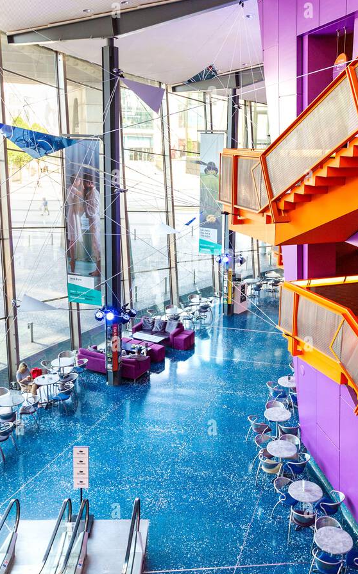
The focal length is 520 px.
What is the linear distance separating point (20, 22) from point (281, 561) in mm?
11631

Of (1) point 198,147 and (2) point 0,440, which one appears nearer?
(2) point 0,440

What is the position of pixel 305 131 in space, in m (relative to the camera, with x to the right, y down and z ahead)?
(1.39, -1.71, 5.65)

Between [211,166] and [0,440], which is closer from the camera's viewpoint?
[0,440]

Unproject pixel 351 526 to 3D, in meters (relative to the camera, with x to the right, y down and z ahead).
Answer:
(2.61, 3.62, 7.66)

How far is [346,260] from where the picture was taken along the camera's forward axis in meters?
12.2

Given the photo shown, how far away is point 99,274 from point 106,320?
113 centimetres

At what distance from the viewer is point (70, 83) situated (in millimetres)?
14196

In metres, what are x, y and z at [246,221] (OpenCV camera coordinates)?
(1.11, -1.06, 8.41)

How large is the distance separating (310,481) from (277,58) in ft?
25.2

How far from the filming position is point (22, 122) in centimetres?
1279

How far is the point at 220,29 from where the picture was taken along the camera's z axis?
42.4ft

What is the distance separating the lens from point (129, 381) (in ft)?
43.7

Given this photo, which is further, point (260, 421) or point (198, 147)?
point (198, 147)

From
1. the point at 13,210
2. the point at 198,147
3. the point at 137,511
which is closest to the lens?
the point at 137,511

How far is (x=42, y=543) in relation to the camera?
737 centimetres

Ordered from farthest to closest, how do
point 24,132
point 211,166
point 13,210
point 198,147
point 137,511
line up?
point 198,147
point 211,166
point 13,210
point 24,132
point 137,511

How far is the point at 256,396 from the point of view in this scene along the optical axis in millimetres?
12027

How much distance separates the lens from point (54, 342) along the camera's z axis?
14.5 metres

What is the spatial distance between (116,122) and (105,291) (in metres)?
3.98

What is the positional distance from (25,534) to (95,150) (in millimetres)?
8171

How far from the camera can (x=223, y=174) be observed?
898 centimetres

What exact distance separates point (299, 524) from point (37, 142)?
7618 millimetres
